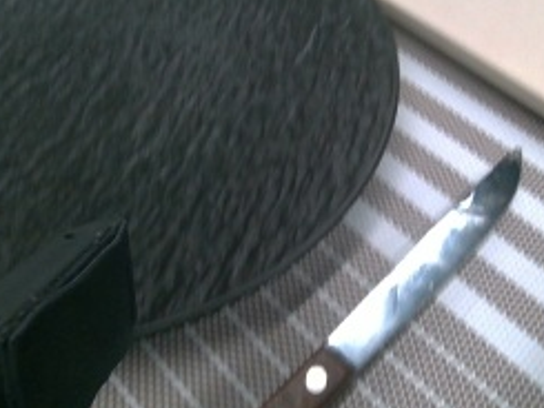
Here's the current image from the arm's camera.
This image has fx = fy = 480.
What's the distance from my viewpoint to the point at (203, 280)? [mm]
Its depth is about 142 mm.

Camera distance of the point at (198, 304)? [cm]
13.5 cm from the camera.

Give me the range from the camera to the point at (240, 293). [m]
Maybe 0.135 m.

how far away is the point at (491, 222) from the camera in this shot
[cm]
The point at (491, 222) sits about 16.5 cm away.

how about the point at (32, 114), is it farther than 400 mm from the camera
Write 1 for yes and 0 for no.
0

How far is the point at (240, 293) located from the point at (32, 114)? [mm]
The distance is about 117 mm.

